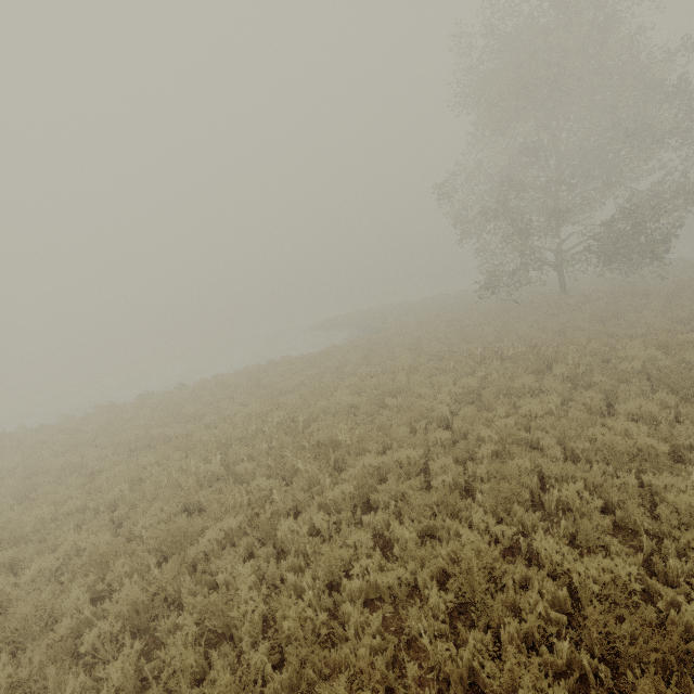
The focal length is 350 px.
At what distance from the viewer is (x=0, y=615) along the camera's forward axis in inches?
234

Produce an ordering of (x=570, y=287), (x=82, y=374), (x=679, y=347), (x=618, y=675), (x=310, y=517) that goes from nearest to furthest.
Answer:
1. (x=618, y=675)
2. (x=310, y=517)
3. (x=679, y=347)
4. (x=570, y=287)
5. (x=82, y=374)

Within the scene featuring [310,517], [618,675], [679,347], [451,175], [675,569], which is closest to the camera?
[618,675]

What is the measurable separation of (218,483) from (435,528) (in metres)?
5.13

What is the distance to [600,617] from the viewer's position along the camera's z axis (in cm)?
369

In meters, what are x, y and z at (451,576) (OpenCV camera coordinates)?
(1.41, 3.10, 4.68)

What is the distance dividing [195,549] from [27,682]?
2.27m

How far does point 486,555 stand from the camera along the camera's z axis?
4719 mm

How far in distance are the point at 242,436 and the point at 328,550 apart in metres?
6.81

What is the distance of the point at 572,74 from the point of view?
1789cm

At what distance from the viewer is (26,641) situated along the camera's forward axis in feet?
16.4

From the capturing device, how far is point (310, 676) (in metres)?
3.87

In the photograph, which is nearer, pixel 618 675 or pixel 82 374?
pixel 618 675

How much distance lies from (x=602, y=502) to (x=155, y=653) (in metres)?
6.74

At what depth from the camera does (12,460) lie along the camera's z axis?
12133 mm

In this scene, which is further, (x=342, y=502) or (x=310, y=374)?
(x=310, y=374)

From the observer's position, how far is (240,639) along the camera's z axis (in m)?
4.59

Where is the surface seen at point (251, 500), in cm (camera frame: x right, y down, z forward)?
(-202, 324, 732)

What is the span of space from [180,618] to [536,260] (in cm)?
2341

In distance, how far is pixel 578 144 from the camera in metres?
20.5

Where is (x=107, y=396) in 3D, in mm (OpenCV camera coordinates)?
(-15924, 3286, 23109)

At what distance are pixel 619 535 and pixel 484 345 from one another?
12.0 meters

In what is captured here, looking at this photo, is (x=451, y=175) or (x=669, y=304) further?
(x=451, y=175)
